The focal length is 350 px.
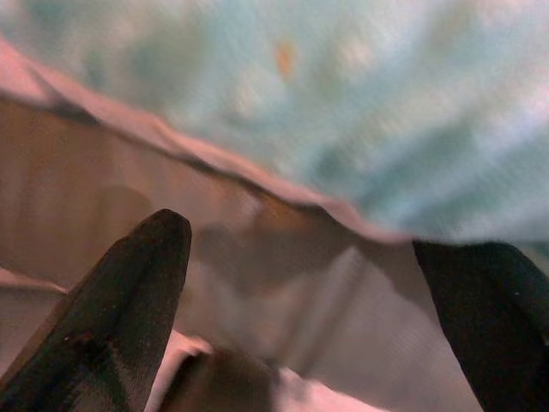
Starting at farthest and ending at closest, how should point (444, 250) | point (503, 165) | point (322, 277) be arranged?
1. point (322, 277)
2. point (444, 250)
3. point (503, 165)

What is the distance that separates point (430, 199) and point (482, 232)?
0.01m

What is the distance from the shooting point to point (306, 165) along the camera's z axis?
0.233 feet

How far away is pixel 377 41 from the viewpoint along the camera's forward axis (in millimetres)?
58

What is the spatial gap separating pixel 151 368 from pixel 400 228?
63mm

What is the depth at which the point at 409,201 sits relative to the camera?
0.07 m

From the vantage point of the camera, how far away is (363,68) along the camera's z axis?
0.196 ft

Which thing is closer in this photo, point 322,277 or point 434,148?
point 434,148

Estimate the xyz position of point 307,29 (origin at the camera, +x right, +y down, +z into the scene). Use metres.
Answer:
(0.006, -0.030, 0.061)

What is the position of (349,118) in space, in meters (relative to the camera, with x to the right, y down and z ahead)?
(0.014, -0.015, 0.063)

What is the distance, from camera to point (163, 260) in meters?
0.08

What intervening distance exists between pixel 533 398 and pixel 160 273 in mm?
75

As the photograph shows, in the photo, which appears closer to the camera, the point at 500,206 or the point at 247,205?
the point at 500,206

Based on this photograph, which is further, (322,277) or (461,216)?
(322,277)

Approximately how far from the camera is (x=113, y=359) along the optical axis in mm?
60

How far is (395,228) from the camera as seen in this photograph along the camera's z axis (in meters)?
0.07

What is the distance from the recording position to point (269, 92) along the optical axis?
0.07 m

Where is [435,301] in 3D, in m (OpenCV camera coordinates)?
(0.041, 0.025, 0.089)

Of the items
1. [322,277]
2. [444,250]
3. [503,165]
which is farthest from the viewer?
[322,277]

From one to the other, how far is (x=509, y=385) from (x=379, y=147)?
5.1cm

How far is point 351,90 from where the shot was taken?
6.2 centimetres

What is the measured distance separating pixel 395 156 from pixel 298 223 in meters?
0.08
